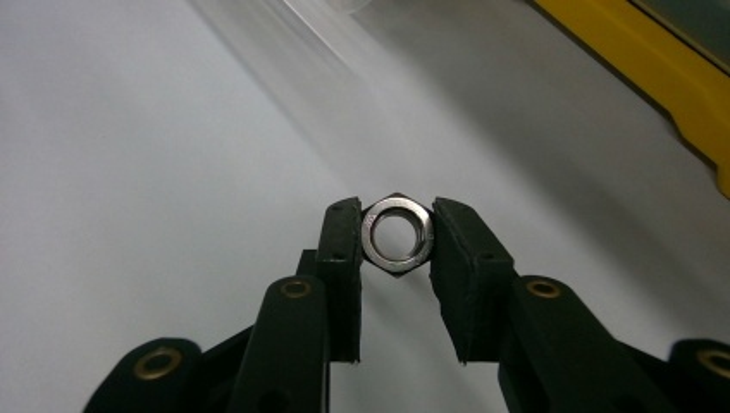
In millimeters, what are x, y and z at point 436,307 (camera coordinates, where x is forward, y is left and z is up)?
(131, -26, -35)

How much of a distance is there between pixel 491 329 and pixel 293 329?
0.042 metres

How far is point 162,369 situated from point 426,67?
145 millimetres

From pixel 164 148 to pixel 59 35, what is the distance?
0.082 meters

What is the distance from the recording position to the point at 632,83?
154 mm

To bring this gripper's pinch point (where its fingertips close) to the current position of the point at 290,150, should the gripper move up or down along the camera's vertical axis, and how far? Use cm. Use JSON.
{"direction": "up", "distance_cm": 3.1}

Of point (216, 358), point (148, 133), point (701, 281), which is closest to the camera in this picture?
point (216, 358)

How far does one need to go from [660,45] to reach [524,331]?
130 mm

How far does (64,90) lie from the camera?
0.161 metres

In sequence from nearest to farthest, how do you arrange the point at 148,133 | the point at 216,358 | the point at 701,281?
the point at 216,358, the point at 701,281, the point at 148,133

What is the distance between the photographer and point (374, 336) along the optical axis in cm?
12.9

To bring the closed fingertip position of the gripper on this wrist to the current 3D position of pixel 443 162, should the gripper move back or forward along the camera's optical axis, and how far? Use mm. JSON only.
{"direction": "forward", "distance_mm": 34}

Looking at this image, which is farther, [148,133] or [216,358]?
[148,133]

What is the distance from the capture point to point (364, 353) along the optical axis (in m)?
0.127

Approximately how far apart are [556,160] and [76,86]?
0.670 ft

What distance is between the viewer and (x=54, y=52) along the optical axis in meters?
0.167

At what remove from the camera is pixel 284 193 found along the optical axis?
145 millimetres

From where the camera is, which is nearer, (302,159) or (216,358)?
(216,358)

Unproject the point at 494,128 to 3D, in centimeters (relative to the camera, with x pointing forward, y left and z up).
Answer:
(15.0, -5.3, 3.2)

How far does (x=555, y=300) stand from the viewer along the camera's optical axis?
0.220ft

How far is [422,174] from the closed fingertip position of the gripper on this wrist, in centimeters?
4.2

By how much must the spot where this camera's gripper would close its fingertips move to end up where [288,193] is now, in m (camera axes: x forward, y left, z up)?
(0.032, 0.038, 0.014)

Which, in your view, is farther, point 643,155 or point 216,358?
point 643,155

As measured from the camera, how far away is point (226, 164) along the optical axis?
14.9 centimetres

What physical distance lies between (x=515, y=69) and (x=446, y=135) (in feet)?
0.143

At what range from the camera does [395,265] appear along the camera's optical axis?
9.4 centimetres

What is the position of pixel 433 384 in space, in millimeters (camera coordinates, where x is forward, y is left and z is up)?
(124, -23, -59)
